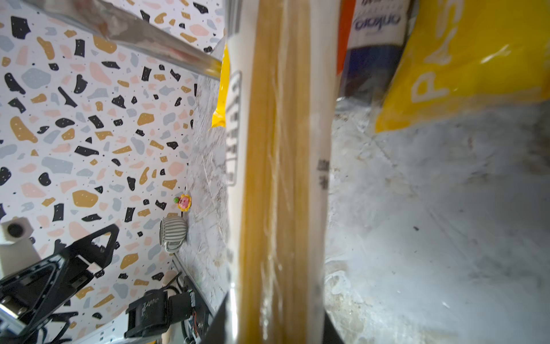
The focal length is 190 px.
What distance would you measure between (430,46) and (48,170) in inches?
36.29

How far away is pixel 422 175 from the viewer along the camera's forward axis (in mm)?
169

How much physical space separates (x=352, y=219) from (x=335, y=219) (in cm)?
2.2

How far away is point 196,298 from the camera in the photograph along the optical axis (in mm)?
523

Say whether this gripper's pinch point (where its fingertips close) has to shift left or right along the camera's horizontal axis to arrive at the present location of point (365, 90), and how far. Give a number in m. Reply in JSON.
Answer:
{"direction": "right", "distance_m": 0.065}

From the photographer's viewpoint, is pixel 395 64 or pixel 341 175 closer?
pixel 395 64

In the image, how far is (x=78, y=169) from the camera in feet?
2.096

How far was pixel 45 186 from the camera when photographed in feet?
1.956

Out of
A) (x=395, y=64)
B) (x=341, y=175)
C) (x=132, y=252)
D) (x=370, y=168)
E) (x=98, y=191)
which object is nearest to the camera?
(x=395, y=64)

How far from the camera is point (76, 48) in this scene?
0.627m

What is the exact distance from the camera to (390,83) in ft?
0.403

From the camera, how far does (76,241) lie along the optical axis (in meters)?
0.337

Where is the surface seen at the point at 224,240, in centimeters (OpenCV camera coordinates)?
(-10.9, 15.5, 45.2)

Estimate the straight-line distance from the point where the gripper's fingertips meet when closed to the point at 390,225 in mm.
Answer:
146

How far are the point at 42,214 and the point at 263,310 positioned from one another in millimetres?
890

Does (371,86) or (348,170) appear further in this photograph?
(348,170)

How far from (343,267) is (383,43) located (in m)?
0.202

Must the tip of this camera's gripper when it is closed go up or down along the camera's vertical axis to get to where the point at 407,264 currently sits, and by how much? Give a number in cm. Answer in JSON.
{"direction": "down", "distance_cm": 2.8}

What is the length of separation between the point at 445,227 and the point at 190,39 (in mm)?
829

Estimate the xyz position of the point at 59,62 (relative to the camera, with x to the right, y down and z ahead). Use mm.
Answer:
(-666, -317, 606)

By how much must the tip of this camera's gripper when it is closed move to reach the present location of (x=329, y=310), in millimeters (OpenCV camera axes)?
(70, 102, 130)

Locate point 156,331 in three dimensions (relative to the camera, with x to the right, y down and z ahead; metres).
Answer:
(-0.267, 0.355, 0.452)

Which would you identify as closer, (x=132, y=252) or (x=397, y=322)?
(x=397, y=322)

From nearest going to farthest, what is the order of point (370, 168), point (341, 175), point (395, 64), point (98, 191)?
1. point (395, 64)
2. point (370, 168)
3. point (341, 175)
4. point (98, 191)

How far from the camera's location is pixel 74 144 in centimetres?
63.1

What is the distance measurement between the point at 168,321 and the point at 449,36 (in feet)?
2.161

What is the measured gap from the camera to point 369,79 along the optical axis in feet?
0.419
